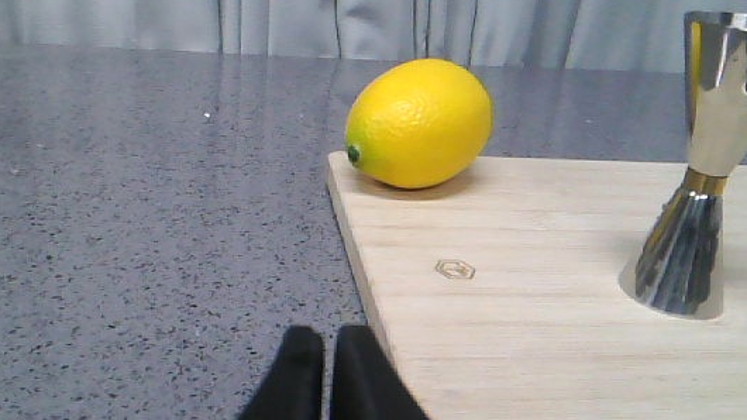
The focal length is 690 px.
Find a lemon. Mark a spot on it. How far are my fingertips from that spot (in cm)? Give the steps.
Where the fingertips would meet: pixel (328, 375), depth ≈ 11.6 cm
Lemon: pixel (419, 124), depth ≈ 34.8 cm
Ahead = object depth − fingertip depth = 34.8 − 11.6 = 23.2 cm
Right of the fingertips ≈ 4.5 cm
Down from the fingertips ≈ -6.0 cm
Distance = √(ahead² + right² + down²) = √(23.2² + 4.5² + (-6.0)²) = 24.4 cm
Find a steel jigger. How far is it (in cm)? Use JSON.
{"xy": [732, 50], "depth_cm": 25.0}
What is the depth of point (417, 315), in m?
0.27
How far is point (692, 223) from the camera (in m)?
0.28
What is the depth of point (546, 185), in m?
0.41
